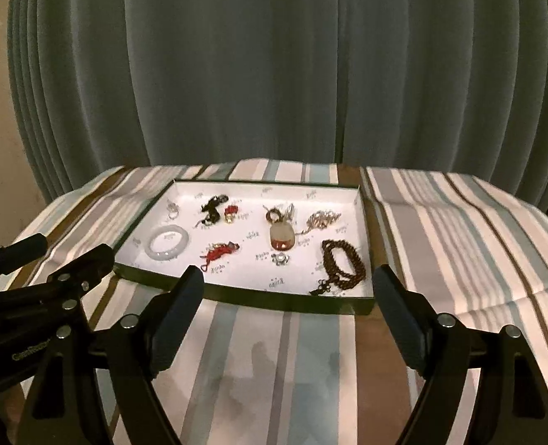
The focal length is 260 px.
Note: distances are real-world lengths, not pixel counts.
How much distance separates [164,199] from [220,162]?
0.43m

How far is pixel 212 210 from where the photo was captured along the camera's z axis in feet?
1.31

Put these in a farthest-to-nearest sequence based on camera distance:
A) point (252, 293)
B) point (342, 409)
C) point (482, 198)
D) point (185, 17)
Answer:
1. point (185, 17)
2. point (482, 198)
3. point (252, 293)
4. point (342, 409)

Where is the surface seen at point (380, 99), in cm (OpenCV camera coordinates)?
(29.9, -34.7, 62.2)

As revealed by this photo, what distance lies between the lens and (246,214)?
0.40m

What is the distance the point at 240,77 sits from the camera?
630 millimetres

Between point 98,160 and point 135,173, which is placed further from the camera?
point 98,160

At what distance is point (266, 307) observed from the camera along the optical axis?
0.864 ft

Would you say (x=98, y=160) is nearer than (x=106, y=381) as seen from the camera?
No

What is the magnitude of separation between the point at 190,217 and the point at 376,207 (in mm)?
302

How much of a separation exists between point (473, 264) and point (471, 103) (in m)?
0.66

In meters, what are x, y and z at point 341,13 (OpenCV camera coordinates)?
(0.166, -0.533, 0.478)

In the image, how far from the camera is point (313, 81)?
2.002ft

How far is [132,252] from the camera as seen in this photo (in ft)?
1.10

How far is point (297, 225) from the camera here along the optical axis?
1.227 feet

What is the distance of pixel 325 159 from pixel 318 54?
31.9 centimetres

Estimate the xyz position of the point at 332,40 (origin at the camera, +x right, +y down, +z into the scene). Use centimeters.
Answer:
(14.5, -46.6, 52.6)

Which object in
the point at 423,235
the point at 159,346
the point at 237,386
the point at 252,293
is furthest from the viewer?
the point at 423,235

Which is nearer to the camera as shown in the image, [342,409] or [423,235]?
[342,409]

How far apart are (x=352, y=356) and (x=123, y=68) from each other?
37.75 inches

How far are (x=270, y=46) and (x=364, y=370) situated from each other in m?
0.71

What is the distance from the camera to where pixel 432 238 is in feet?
1.06

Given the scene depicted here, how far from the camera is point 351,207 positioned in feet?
1.30
